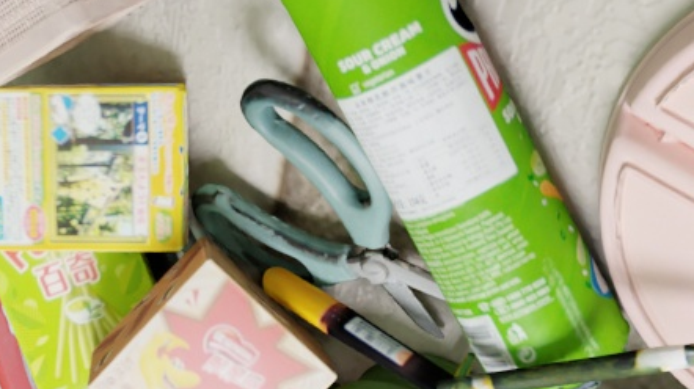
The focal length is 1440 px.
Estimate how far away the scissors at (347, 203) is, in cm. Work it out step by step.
Edge pixels: (194, 209), (446, 333)
Actual span across the line of sight ≈ 13.9 cm
Apparent span = √((446 - 194)² + (333 - 209)²) = 281 px
Depth = focal length × actual span / apparent span = 1440 × 13.9 / 281 = 71.2 cm
